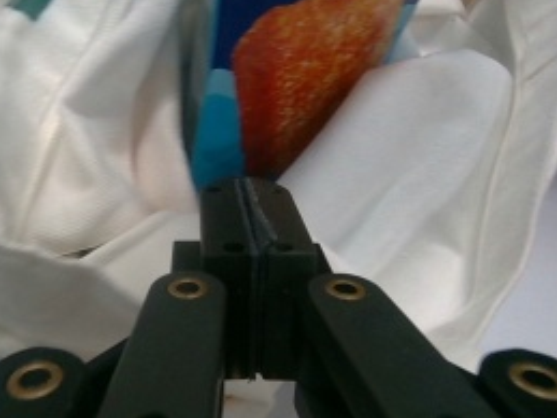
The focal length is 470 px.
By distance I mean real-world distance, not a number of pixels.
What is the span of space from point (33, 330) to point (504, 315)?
0.649ft

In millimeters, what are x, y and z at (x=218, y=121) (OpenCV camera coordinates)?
(-20, -28, 152)

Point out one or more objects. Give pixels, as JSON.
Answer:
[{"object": "white cloth", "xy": [63, 154]}]

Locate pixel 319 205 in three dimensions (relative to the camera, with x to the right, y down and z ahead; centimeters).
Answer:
(1.2, -0.1, 14.4)

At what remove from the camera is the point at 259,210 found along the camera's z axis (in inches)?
4.00

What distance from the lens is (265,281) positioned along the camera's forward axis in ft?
0.282

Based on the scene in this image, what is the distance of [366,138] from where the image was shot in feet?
0.523

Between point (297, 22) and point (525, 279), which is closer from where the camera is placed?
point (297, 22)

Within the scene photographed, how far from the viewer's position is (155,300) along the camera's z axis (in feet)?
0.240

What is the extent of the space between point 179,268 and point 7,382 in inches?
1.57

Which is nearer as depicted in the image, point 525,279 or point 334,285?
point 334,285

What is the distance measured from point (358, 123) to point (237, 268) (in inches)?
3.62

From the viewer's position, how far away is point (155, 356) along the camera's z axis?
0.061m

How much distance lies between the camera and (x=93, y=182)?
140mm

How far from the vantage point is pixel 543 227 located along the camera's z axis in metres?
0.265

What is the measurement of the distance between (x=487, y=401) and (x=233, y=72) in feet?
0.350

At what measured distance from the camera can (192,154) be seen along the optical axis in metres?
0.161

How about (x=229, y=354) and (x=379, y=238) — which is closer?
(x=229, y=354)
